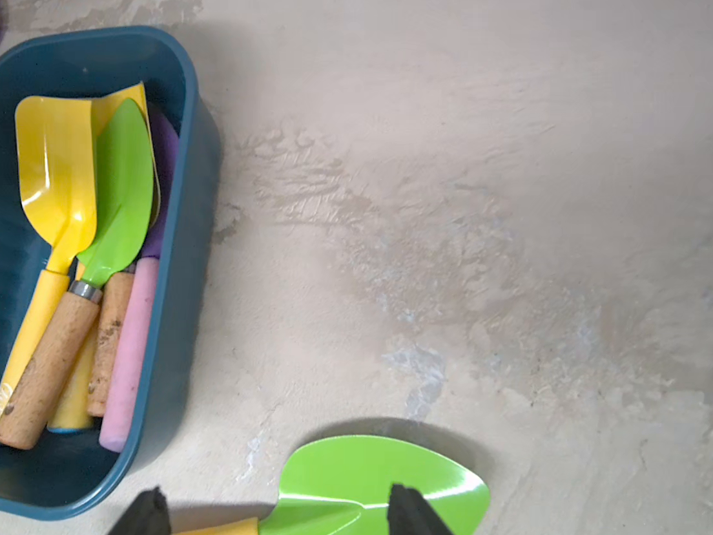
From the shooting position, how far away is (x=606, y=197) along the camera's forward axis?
25.6 cm

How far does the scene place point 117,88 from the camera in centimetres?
27.4

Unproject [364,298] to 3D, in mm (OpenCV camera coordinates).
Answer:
(2, 17, 255)

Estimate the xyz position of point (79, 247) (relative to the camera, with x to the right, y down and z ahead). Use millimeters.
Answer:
(-174, -12, 247)

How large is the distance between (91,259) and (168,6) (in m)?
0.201

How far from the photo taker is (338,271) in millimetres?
260

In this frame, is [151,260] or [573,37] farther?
[573,37]

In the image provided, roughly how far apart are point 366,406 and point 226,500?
94 mm

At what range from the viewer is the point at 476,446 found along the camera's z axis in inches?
9.21

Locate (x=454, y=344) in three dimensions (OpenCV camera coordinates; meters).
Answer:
(0.049, 0.038, 0.246)

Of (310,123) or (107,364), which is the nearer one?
(107,364)

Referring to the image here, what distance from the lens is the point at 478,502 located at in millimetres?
220

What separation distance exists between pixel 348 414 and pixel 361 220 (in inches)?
4.10

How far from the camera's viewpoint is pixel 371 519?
22.7 centimetres

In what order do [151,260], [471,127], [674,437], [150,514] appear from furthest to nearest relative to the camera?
[471,127], [151,260], [674,437], [150,514]

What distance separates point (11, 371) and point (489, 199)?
0.959ft

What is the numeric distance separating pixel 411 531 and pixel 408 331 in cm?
16.7

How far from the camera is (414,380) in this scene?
9.58 inches

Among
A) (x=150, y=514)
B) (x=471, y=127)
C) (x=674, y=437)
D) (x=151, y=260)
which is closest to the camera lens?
(x=150, y=514)

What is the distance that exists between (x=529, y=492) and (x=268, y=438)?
0.433ft

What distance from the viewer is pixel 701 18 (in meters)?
0.273

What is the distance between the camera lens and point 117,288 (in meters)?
0.244

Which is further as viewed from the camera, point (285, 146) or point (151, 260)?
point (285, 146)
